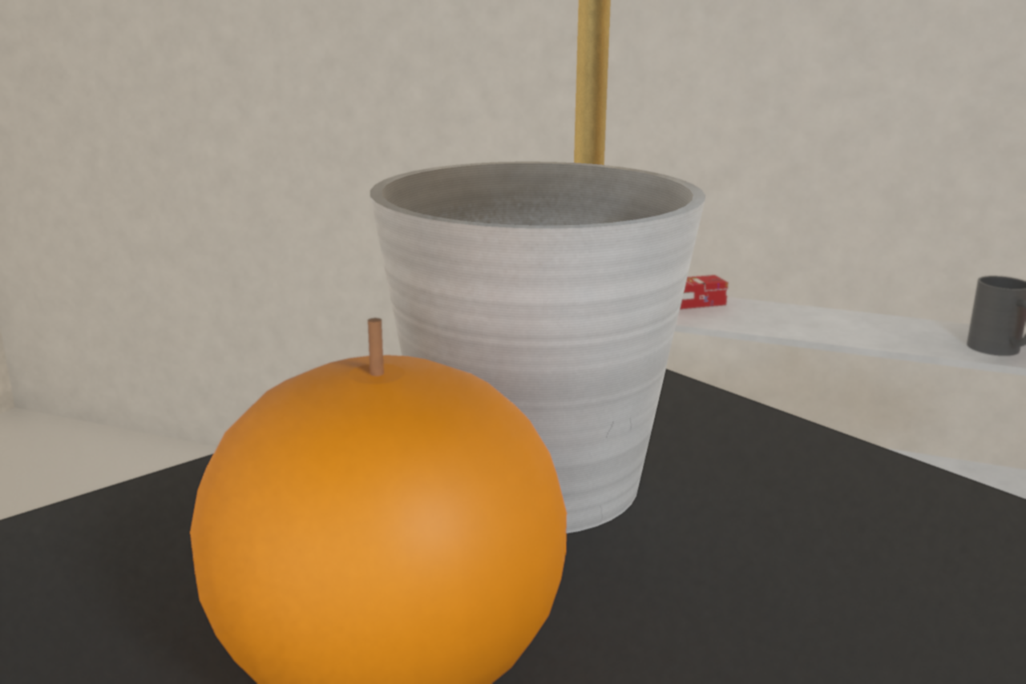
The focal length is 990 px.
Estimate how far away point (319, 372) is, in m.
0.18
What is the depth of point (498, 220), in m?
0.29
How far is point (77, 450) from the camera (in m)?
3.26
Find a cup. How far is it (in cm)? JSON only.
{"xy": [547, 300], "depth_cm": 21.8}
